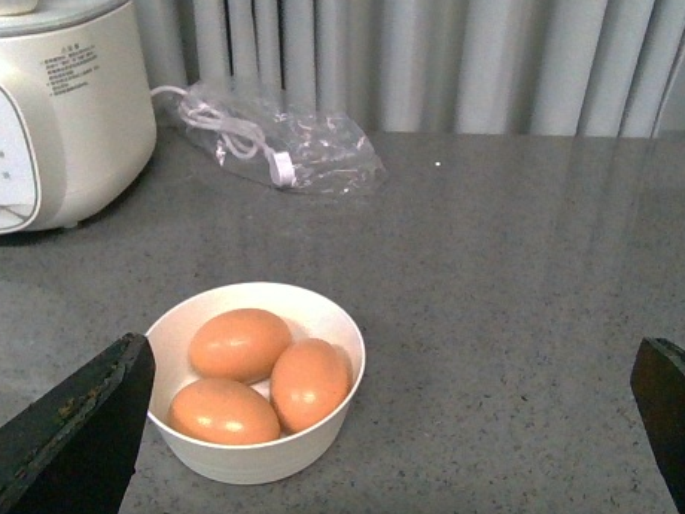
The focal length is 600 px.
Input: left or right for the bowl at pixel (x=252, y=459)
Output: Left.
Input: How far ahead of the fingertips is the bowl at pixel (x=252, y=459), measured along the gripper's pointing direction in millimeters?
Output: 100 millimetres.
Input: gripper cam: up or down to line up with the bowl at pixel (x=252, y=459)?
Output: Down.
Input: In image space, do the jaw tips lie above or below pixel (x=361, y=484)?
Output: Above.
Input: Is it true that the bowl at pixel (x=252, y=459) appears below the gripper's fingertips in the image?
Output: Yes.
